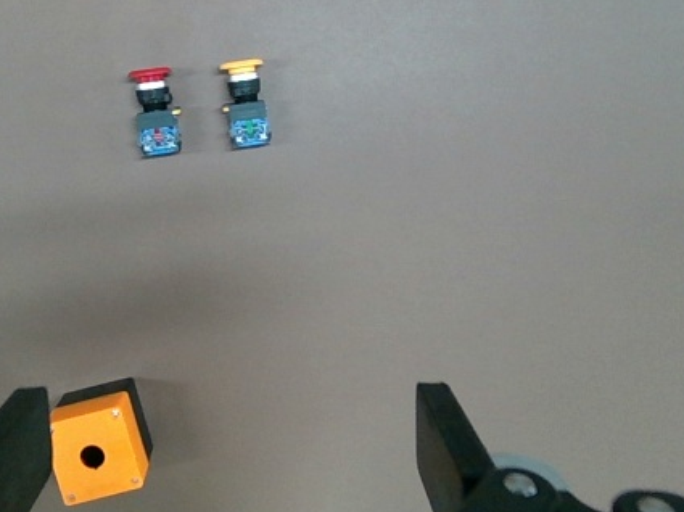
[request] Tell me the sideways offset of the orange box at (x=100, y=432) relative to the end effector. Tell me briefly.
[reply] About 139 mm left, I think.
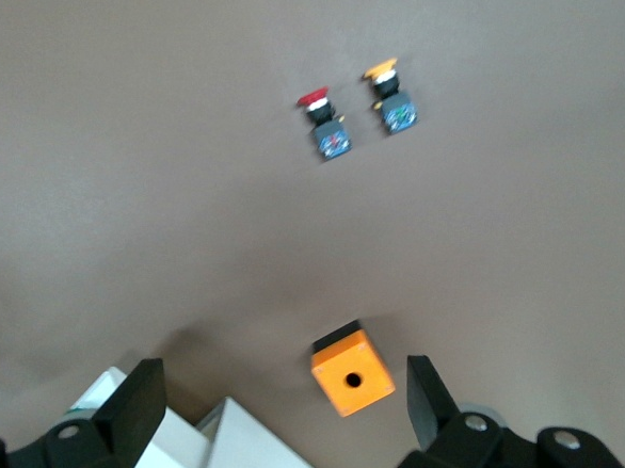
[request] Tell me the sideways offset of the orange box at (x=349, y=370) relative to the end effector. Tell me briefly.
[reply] About 58 mm right, I think.
